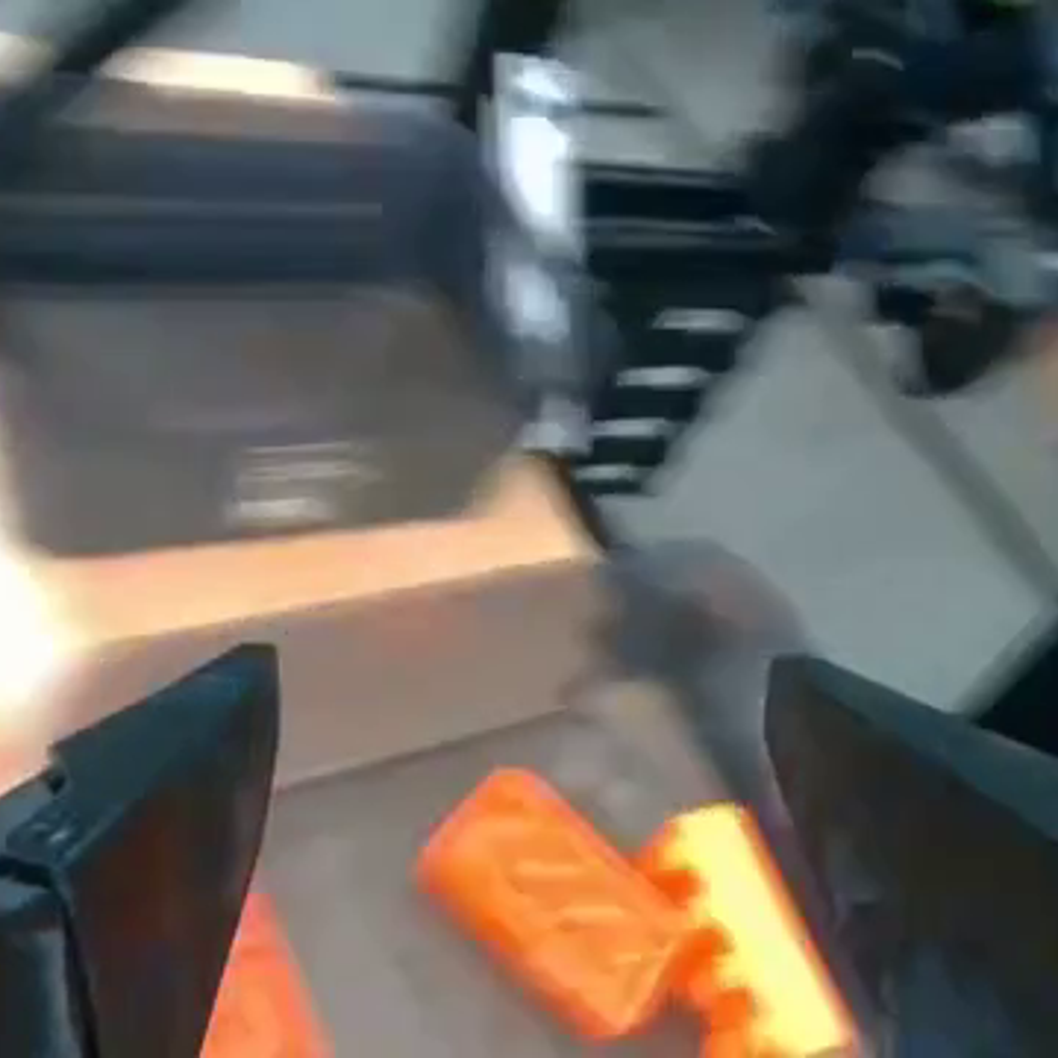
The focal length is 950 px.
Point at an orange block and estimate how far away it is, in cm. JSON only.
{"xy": [562, 909], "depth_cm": 25.0}
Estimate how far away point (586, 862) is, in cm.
25.7
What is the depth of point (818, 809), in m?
0.09
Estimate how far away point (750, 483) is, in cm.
172.5
